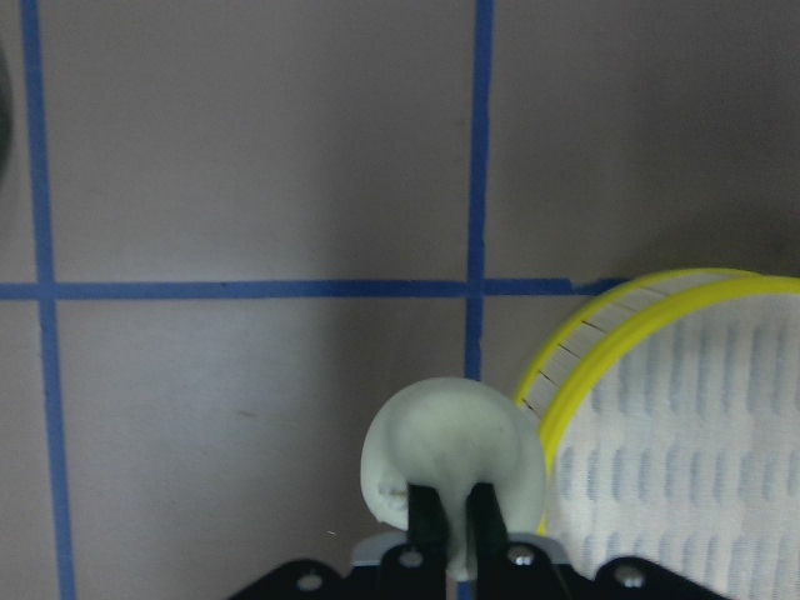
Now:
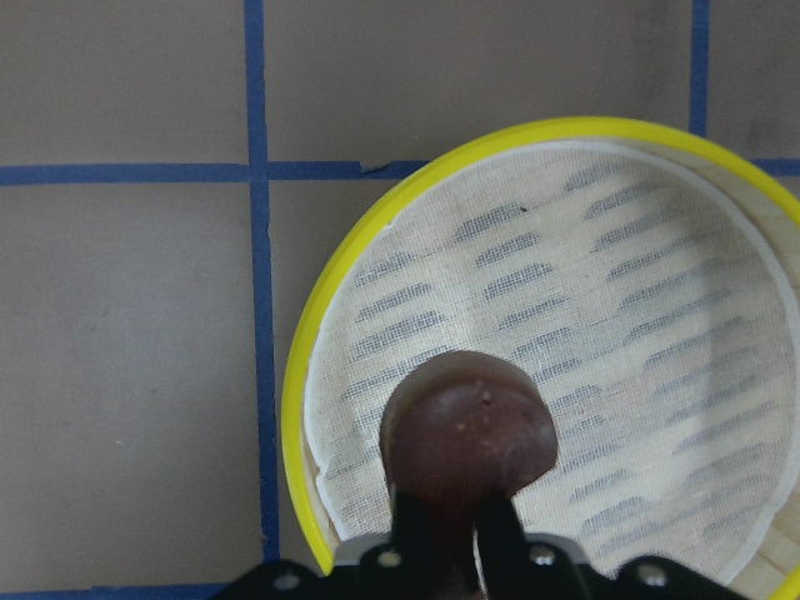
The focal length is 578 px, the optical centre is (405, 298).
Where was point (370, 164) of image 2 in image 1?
[580, 281]
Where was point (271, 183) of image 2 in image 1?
[486, 298]
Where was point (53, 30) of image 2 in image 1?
[293, 158]
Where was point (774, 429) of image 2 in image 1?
out of view
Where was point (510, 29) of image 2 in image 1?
[717, 156]
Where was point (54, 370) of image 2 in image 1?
[279, 465]
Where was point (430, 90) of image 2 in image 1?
[638, 213]
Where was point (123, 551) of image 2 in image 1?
out of view
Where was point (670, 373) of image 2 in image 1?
out of view
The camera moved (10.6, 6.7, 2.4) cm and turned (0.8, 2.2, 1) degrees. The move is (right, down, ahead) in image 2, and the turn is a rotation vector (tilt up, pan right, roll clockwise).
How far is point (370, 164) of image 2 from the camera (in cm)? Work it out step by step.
Same point in image 1: (580, 281)
Lens distortion: small
Corrected for the turn = (580, 281) rotated by (-0.8, -2.2, -1) degrees = (556, 286)
Disparity in x = 556 - 370 = 186 px
Pixels from centre = 556 - 405 = 151 px
Depth = (focal length × move right - pixels from centre × move ahead) / disparity = (578 × 10.6 - 151 × 2.4) / 186 = (6126.8 - 362.4) / 186 = 5764.4 / 186 = 31.0 cm
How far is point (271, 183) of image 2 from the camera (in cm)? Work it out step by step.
Same point in image 1: (486, 298)
Lens distortion: small
Corrected for the turn = (486, 298) rotated by (-0.8, -2.2, -1) degrees = (464, 305)
Disparity in x = 464 - 271 = 193 px
Pixels from centre = 464 - 405 = 59 px
Depth = (focal length × move right - pixels from centre × move ahead) / disparity = (578 × 10.6 - 59 × 2.4) / 193 = (6126.8 - 141.6) / 193 = 5985.2 / 193 = 31.0 cm
